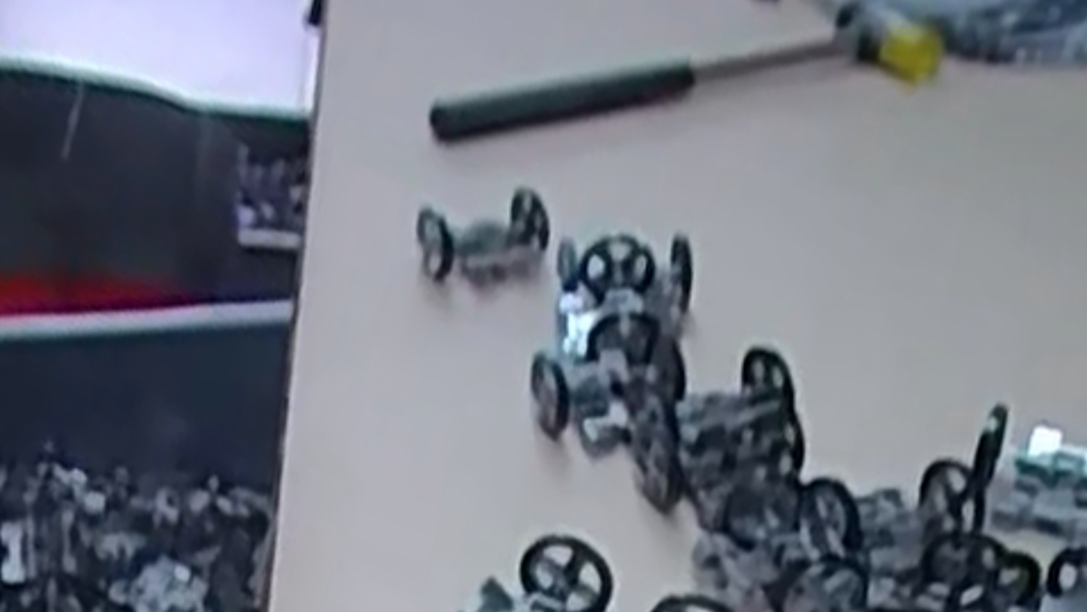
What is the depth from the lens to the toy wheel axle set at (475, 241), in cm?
69.4
